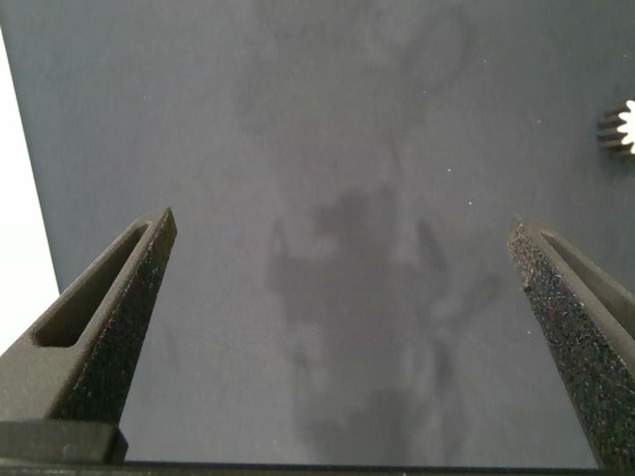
Estimate the distance from the camera to the surface at (525, 275). [mm] Digits only.
118
Estimate the distance from the camera to the surface at (513, 37). [mm] Digits only.
299
Estimate the distance from the camera to the surface at (222, 191). [mm] Digits only.
330
Estimate the distance from the camera to the surface at (351, 192). [mm] Digits only.
321
Estimate the distance from the camera to the surface at (101, 79). [mm] Digits only.
328
Estimate the distance from the camera to the surface at (87, 185). [mm] Digits only.
338
For this image, determine the depth of the surface at (520, 73). [mm] Digits only.
301
What's the spatial distance between the surface at (525, 275) and the surface at (101, 79), in mm? Digits only.
335
